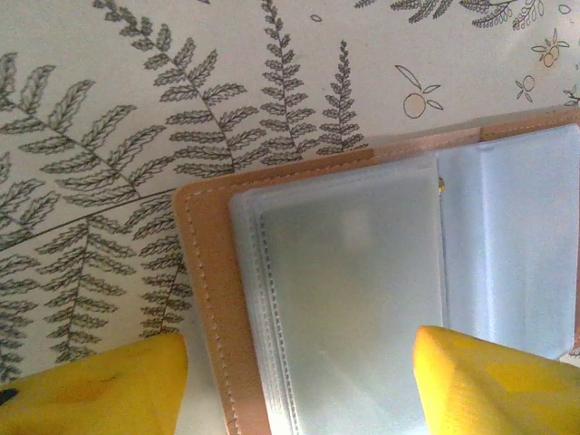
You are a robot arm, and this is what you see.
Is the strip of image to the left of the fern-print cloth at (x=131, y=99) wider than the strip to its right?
No.
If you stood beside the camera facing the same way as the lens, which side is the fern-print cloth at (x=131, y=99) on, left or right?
Left.
